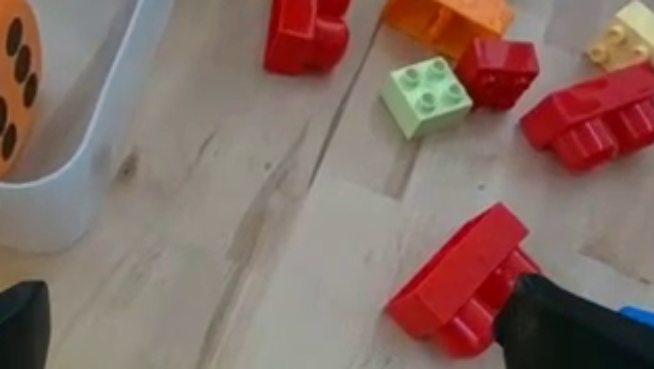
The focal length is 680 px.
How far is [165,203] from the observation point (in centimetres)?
31.4

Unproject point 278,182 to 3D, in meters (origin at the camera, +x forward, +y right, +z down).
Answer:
(0.332, -0.025, -0.001)

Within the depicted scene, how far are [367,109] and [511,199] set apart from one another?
0.277 ft

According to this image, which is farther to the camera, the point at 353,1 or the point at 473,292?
the point at 353,1

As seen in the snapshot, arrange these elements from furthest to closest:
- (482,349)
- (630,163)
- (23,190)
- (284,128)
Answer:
(630,163) → (284,128) → (482,349) → (23,190)

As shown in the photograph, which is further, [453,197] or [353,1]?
[353,1]

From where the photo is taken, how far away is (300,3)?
1.139ft

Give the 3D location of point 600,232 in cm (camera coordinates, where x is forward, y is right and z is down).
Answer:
(35.7, 13.2, 2.4)

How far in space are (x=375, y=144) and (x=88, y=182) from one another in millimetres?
151

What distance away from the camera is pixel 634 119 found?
364 mm

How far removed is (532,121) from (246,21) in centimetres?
15.9

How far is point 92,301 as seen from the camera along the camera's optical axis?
0.934 feet

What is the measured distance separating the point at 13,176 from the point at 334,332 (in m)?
0.167

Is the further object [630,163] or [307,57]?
[630,163]

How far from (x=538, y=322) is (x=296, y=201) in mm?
234

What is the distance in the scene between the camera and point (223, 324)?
29.3 cm

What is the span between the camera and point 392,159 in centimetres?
35.2

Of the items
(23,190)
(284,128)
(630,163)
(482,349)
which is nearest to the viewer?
(23,190)

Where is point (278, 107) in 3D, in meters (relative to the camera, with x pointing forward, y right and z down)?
(0.353, -0.027, -0.040)

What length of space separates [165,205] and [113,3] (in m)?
0.129

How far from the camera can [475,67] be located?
354mm

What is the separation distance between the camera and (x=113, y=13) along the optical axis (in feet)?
1.178

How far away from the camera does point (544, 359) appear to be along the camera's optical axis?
0.325ft
